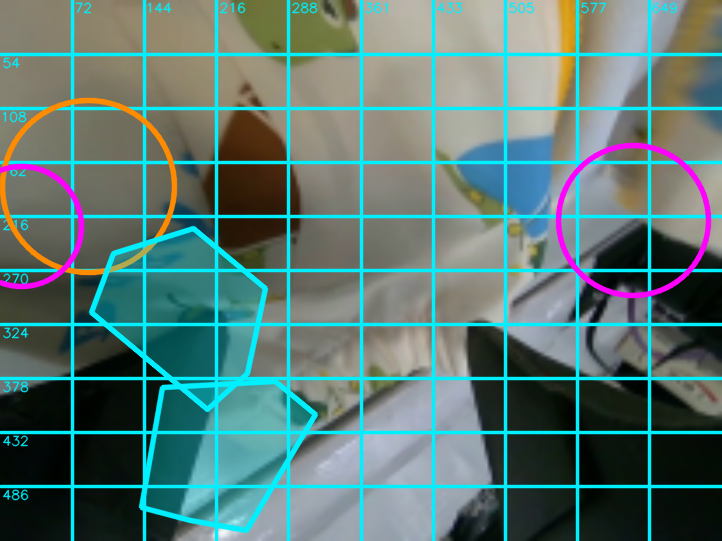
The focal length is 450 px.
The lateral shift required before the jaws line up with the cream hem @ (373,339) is 11 millimeters to the right.
